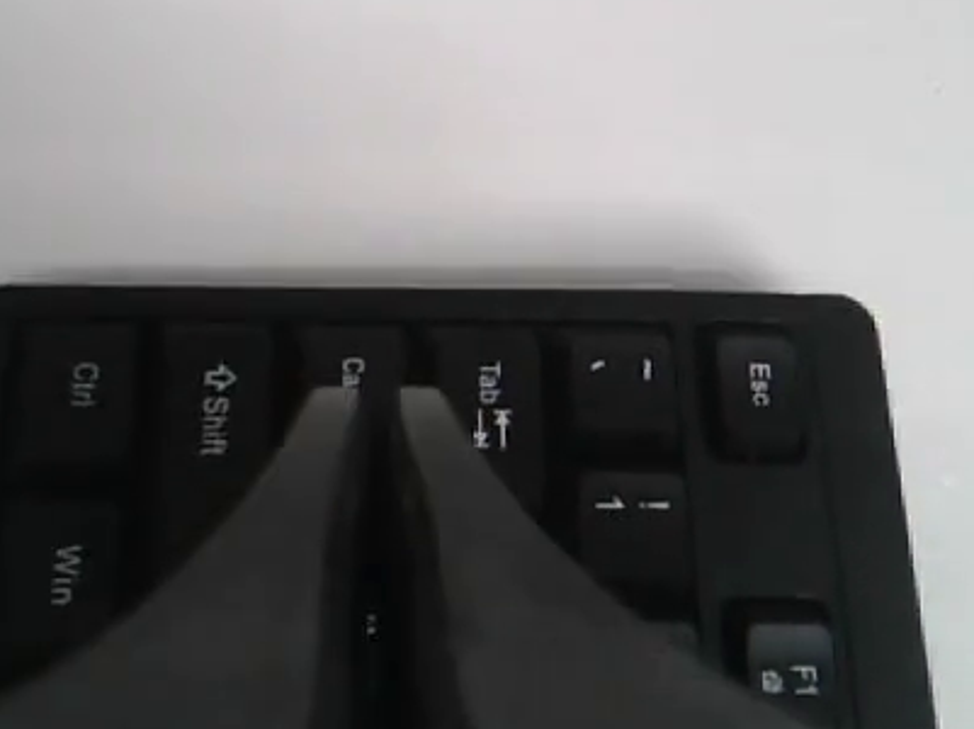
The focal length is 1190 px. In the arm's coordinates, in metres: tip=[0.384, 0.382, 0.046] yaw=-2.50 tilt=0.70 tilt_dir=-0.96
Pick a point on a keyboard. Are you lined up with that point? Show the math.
Keyboard: at (81, 390)
Going straight down, the gripper lands at: (351, 568)
Error right in the picture ≈ -0.038 m
Error up in the picture ≈ 0.022 m
Picture right, in the arm's axes = (cos(yaw), sin(yaw)) = (cos(-2.50), sin(-2.50)) = (-0.801, -0.598)
Picture up, in the arm's axes = (-sin(yaw), cos(yaw)) = (0.598, -0.801)
Move = error right × picture right + error up × picture up = -0.038 × (-0.801, -0.598) + 0.022 × (0.598, -0.801) = (0.044, 0.005) m
New position = tip + move = (0.384, 0.382) + (0.044, 0.005) = (0.428, 0.387) m
Length of the move = √(0.044² + 0.005²) = 0.044 m
Lined up (within 0.02 m)? 0.044 ≥ 0.02, so no
